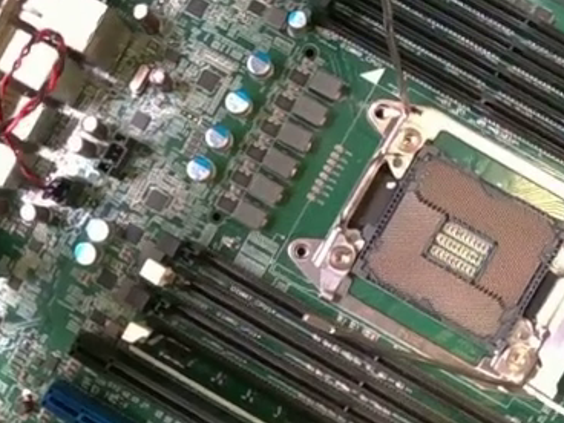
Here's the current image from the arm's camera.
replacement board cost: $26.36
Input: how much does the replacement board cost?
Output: the replacement board costs $26.36.
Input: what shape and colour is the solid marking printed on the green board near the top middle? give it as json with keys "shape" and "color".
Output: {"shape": "triangle", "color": "white"}
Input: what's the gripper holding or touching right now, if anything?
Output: nothing, no gripper in view
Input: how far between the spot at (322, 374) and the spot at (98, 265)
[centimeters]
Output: About 9.0cm
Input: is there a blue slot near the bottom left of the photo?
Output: yes, there's a blue slot down in the bottom left corner.
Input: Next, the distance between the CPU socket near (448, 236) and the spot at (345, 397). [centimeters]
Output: About 6.7cm
